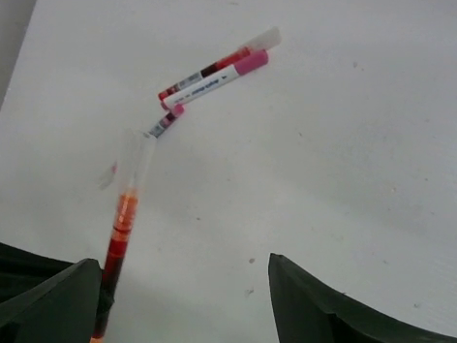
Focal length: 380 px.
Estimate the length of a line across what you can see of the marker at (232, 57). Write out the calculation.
Real size ≈ 14.1 cm
Edges: (158, 95), (279, 34)
Apparent size = √((279 - 158)² + (95 - 34)²) = 136 px
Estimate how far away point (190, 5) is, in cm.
40.7
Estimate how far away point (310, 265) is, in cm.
30.3
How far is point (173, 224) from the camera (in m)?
0.389
